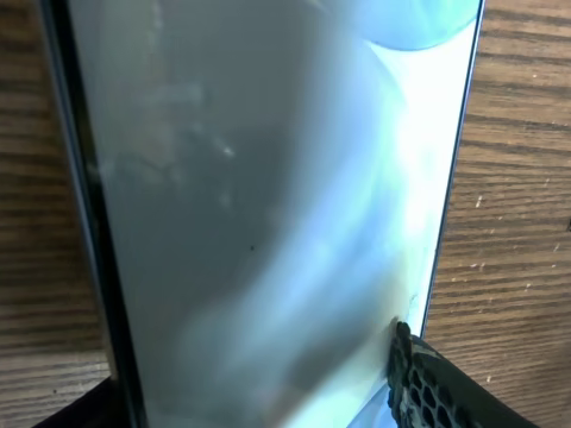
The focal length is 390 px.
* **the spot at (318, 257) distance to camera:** 8.8 cm
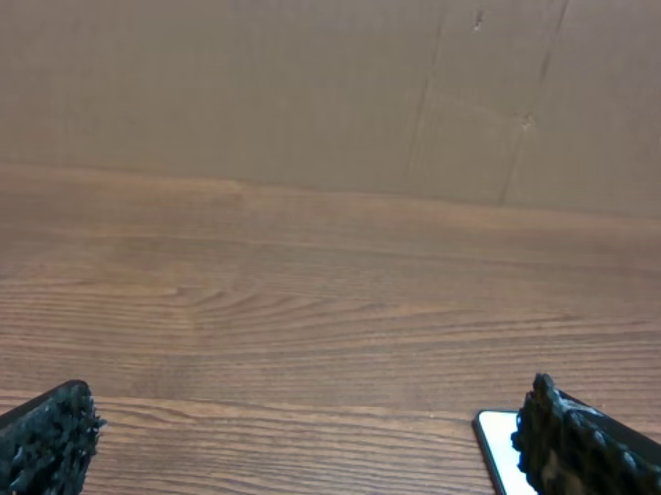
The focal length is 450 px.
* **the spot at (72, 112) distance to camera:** 54.2 cm
